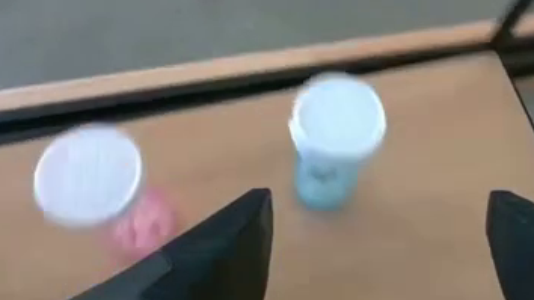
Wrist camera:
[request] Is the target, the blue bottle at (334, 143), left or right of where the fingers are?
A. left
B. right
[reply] A.
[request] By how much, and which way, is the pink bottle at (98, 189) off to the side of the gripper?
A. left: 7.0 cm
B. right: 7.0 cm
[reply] A.
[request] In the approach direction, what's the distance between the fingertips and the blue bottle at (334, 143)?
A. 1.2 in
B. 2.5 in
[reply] A.
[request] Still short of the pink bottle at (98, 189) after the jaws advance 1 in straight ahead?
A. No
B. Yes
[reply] A.
